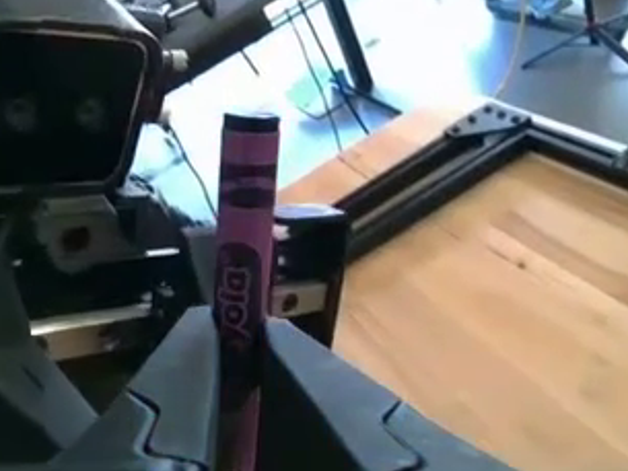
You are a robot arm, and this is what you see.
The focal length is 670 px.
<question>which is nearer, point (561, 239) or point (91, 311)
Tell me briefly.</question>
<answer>Point (91, 311).</answer>
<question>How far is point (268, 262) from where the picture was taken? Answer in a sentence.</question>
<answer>Its depth is about 10 centimetres.</answer>
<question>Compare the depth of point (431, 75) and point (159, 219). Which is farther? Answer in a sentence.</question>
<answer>Point (431, 75), it's more distant.</answer>
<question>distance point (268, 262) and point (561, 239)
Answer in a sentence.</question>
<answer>It's about 53 centimetres.</answer>
